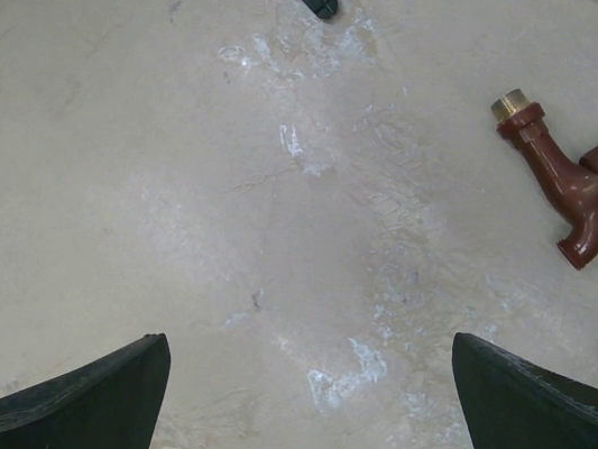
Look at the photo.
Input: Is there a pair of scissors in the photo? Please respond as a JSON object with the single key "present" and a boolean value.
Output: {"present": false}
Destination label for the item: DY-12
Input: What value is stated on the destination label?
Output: DY-12
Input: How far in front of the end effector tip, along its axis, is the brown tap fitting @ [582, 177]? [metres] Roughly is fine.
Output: approximately 0.13 m
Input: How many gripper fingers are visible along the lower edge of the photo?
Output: Two gripper fingers
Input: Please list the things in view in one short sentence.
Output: The view shows a reddish-brown tap with a brass threaded end, part of a small dark object at the top edge, and two dark gripper fingers above a worn, pale surface.
